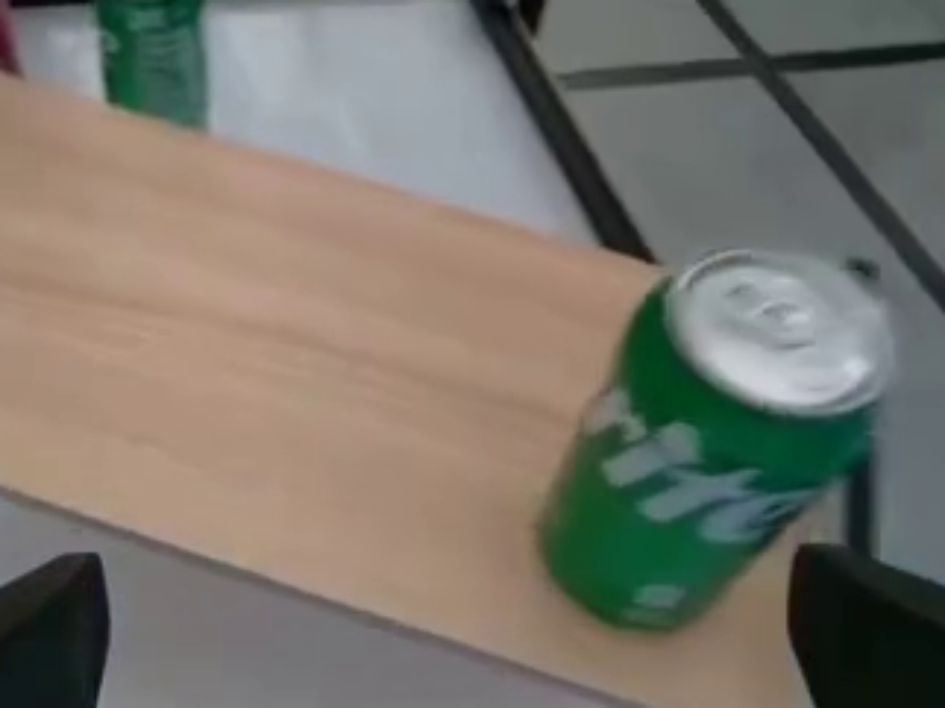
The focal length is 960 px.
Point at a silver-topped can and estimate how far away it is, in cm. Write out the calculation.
Pixel: (726, 427)
Edge pixels: (622, 343), (794, 516)
Size in pixels = √((794 - 622)² + (516 - 343)²) = 244 px
Physical size ≈ 6.1 cm
Distance = focal length × physical size / size in pixels = 960 × 6.1 / 244 = 24.0 cm
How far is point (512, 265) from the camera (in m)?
0.41
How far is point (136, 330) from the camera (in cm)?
36.4
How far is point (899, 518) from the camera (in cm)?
151.5
